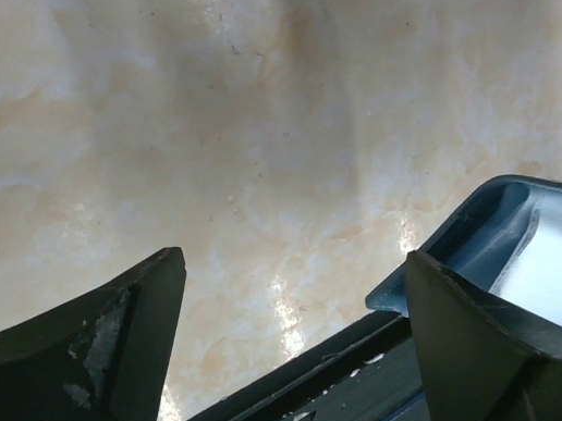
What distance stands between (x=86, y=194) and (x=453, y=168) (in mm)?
213

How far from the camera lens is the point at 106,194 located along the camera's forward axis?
0.192 m

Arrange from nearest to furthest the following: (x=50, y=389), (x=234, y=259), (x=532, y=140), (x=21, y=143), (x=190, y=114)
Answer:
(x=50, y=389) → (x=21, y=143) → (x=190, y=114) → (x=234, y=259) → (x=532, y=140)

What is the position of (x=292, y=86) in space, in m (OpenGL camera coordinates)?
(0.005, 0.057, -0.215)

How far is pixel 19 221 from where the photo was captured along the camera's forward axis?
18.0 cm

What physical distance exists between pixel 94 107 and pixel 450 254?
0.137m

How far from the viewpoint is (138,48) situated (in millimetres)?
178

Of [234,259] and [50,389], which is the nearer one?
[50,389]

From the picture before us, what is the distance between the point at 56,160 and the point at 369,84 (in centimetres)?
14.9

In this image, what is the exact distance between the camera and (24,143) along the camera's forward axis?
0.560 feet

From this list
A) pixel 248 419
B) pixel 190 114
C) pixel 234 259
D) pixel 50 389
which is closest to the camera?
pixel 50 389

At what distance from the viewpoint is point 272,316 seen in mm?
261

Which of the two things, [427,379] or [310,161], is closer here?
[427,379]

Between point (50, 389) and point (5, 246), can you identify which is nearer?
point (50, 389)

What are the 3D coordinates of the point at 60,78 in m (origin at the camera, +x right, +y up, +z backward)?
(-0.079, 0.047, -0.169)

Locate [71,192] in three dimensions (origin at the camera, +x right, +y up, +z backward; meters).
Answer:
(-0.082, 0.007, -0.185)

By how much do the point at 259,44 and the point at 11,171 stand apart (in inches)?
4.32

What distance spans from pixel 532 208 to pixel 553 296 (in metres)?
0.034

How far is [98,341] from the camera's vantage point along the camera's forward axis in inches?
3.35

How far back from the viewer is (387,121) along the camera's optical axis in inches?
9.87

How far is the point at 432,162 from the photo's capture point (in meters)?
0.279

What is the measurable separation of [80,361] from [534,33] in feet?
1.017

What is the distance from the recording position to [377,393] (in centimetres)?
33.4
